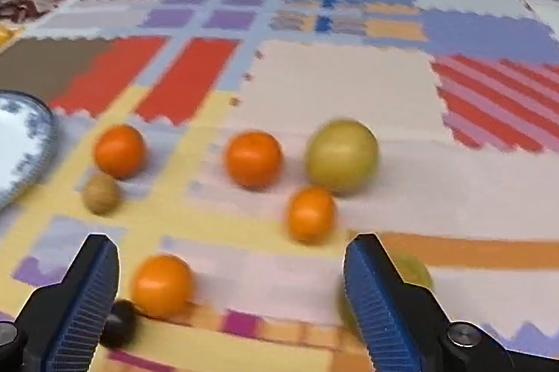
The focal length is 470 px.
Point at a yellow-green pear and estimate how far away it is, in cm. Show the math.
Pixel: (342, 157)
Edges: (310, 139), (375, 173)
Apparent size = √((375 − 310)² + (173 − 139)²) = 73 px
Physical size ≈ 4.8 cm
Distance = focal length × physical size / apparent size = 470 × 4.8 / 73 = 30.9 cm
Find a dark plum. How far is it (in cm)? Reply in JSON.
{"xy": [119, 325], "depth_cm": 21.5}
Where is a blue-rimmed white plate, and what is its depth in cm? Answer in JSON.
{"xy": [13, 119], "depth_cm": 41.3}
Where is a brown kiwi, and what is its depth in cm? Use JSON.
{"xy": [101, 193], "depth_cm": 30.2}
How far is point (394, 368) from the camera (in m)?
0.08
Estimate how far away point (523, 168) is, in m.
0.31
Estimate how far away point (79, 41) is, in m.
0.58
